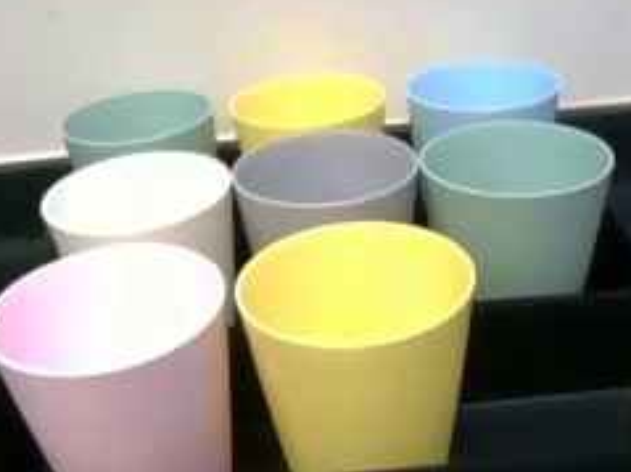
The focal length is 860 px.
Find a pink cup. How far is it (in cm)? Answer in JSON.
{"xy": [104, 328], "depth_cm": 28.6}
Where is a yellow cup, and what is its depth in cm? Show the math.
Position in the image: (355, 291)
Endpoints: (349, 222), (373, 469)
Apparent size = sqrt((373 - 349)^2 + (469 - 222)^2) = 248 px
Physical size: about 8.4 cm
Depth = focal length * physical size / apparent size = 860 * 8.4 / 248 = 29.1 cm
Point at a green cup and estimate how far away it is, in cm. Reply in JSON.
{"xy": [513, 172], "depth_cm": 37.9}
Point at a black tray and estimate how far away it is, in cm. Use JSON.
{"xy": [608, 404], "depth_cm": 34.5}
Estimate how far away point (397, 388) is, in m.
0.25
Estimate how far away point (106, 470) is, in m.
0.26
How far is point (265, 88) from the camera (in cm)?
42.2
